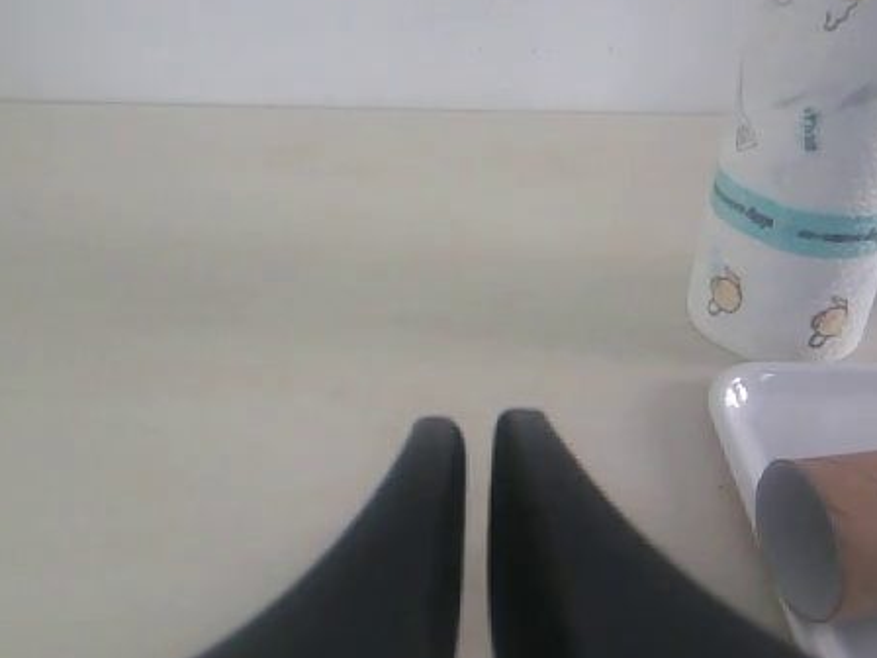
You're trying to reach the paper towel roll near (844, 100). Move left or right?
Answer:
Right for the paper towel roll near (844, 100).
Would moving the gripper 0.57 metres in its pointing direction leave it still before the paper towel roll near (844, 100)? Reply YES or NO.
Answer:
NO
